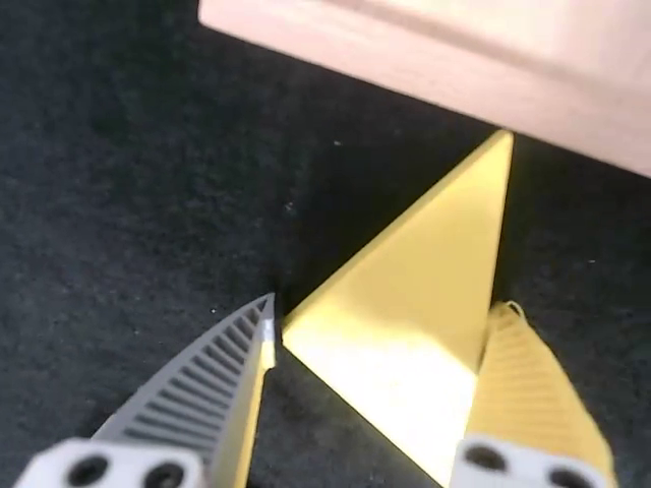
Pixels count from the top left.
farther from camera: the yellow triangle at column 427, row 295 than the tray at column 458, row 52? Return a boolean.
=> True
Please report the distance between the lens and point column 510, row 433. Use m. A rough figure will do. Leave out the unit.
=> 0.08
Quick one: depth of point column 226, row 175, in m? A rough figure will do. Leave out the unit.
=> 0.10
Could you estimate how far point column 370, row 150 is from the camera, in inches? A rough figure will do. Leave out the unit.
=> 4
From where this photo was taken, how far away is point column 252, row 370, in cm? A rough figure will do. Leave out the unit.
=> 10
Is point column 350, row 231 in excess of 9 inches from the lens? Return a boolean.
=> False
